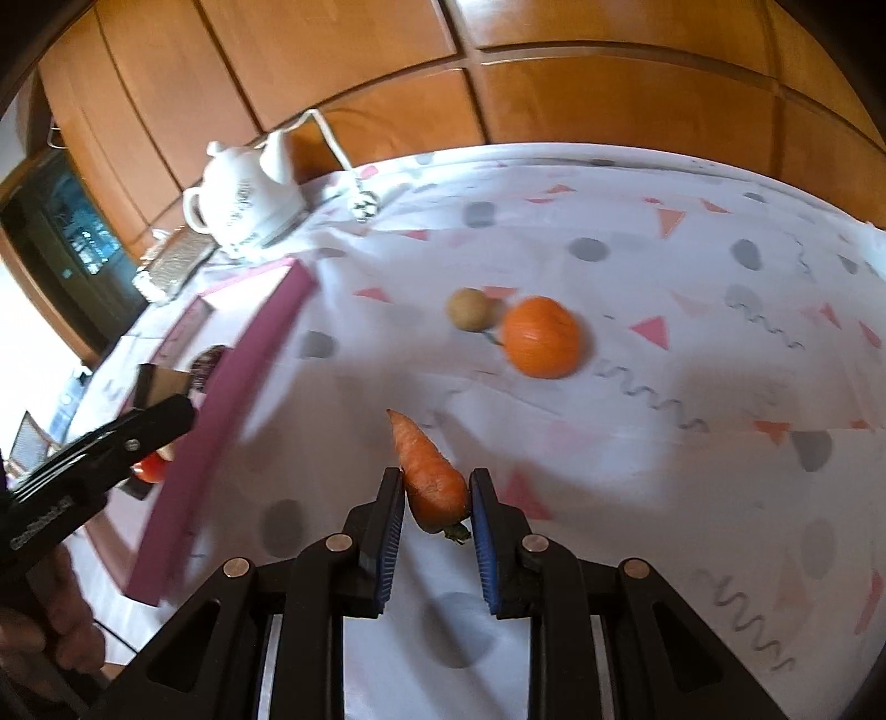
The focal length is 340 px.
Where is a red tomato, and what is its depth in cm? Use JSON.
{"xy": [152, 468], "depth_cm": 17.9}
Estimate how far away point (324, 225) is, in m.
0.374
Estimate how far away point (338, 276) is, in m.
0.263
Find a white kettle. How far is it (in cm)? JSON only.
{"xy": [247, 201], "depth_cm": 35.5}
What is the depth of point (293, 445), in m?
0.174
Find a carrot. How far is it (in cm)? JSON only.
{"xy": [435, 486], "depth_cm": 10.6}
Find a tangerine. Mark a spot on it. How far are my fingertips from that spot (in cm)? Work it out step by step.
Where the fingertips would meet: at (437, 480), depth ≈ 12.9 cm
Tangerine: at (540, 338), depth ≈ 14.7 cm
Forward = object depth − fingertip depth = 14.7 − 12.9 = 1.8 cm
Right of the fingertips ≈ 4.6 cm
Down from the fingertips ≈ -5.8 cm
Straight-line distance = √(forward² + right² + down²) = √(1.8² + 4.6² + (-5.8)²) = 7.6 cm
